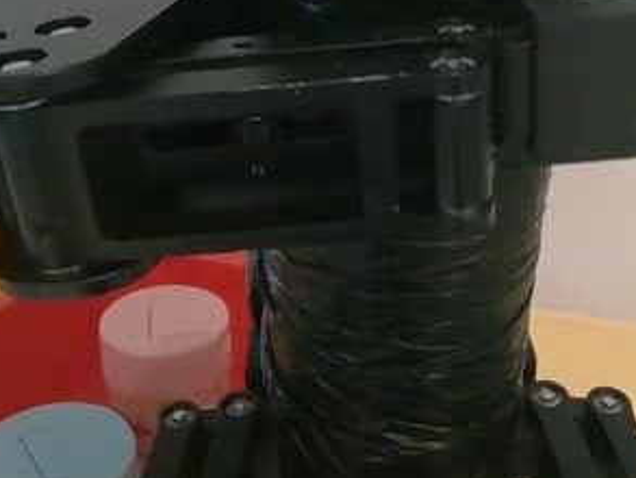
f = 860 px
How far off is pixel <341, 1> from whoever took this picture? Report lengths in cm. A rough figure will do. 10 cm.
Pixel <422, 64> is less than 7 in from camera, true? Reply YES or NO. YES.
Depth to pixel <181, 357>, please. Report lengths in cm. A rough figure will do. 32 cm.
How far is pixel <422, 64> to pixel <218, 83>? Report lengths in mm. 22 mm.
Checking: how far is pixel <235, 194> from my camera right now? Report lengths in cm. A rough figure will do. 10 cm.
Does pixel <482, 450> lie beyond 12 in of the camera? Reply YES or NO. NO.
